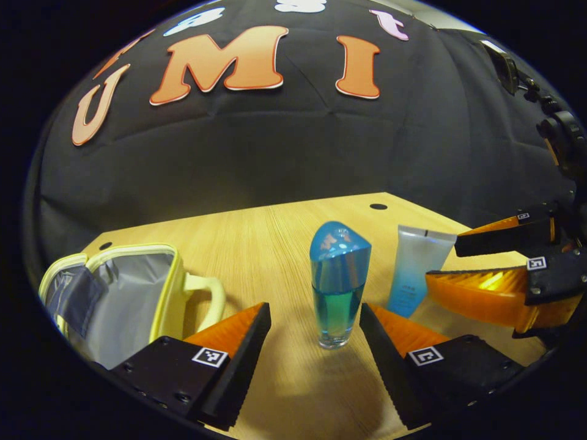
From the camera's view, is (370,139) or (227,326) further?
(370,139)

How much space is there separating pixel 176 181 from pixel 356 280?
0.57 meters

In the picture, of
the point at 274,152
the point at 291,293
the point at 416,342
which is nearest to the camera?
the point at 416,342

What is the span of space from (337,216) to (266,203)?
0.23 meters

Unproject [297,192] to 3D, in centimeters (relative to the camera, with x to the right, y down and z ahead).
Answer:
(1.1, -9.9, 60.4)

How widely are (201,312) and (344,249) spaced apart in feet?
0.76

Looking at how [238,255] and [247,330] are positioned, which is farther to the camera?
[238,255]

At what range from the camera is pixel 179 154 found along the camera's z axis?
0.45 meters

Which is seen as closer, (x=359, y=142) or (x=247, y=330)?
(x=247, y=330)

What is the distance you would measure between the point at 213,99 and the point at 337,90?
35.7 cm

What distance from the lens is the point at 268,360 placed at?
15.1 cm

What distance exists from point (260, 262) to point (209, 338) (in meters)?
0.24

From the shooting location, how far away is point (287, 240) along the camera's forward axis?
39.6 centimetres

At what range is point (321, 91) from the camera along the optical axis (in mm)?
452

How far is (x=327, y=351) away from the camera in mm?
163

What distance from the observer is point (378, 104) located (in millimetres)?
500

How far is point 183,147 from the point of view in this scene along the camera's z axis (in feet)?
1.46

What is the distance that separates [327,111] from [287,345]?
617 mm

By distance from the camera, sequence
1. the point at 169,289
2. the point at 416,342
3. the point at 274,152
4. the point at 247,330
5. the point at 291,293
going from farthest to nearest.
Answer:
the point at 274,152 → the point at 291,293 → the point at 169,289 → the point at 247,330 → the point at 416,342

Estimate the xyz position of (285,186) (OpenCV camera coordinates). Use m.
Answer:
(-0.026, -0.117, 0.585)

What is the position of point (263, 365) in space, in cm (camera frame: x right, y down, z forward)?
(-3.6, 16.6, 14.5)

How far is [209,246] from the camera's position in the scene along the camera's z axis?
1.296 ft

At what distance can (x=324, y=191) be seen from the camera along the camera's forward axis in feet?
2.05
